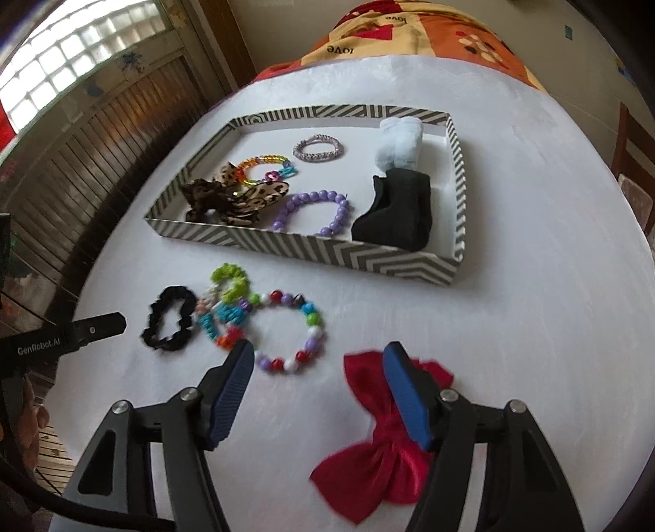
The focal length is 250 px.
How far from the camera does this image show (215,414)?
2.68 inches

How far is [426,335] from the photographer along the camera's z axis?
154 mm

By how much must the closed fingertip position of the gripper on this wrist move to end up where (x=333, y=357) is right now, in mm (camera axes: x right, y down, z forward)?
(10, 15, 32)

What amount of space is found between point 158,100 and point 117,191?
252mm

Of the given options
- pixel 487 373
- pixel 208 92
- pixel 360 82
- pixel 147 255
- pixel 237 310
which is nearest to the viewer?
pixel 487 373

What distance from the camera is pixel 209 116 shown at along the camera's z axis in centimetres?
42.5

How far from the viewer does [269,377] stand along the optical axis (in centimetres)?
16.3

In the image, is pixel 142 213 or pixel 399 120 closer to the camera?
pixel 399 120

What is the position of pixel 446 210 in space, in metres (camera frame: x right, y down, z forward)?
(0.117, -0.062, 0.197)

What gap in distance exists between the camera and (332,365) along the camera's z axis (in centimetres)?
15.9

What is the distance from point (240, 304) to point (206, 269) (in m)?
0.066

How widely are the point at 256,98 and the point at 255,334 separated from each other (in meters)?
0.431

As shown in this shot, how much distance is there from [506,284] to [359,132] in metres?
0.250

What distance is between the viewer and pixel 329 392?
0.493 feet

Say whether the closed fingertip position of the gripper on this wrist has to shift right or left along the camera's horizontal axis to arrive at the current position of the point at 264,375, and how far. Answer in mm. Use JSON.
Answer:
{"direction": "left", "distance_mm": 38}

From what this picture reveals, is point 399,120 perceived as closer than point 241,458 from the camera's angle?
No

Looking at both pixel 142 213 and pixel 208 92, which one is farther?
pixel 208 92

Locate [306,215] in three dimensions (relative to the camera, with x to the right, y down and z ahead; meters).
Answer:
(-0.009, -0.059, 0.226)

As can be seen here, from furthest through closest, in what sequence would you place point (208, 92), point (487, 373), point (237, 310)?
point (208, 92) → point (237, 310) → point (487, 373)

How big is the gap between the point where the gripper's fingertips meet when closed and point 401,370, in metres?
0.050

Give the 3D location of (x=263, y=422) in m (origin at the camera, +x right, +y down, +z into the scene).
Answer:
(-0.036, 0.098, 0.148)

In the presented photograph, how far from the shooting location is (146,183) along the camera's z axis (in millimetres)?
371

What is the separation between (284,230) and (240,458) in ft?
0.629

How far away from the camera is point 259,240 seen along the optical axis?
0.196 m

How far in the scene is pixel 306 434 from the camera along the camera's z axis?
13.9 cm

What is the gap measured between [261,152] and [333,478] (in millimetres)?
359

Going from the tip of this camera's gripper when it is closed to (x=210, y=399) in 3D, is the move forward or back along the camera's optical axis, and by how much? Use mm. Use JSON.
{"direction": "back", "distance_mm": 57}
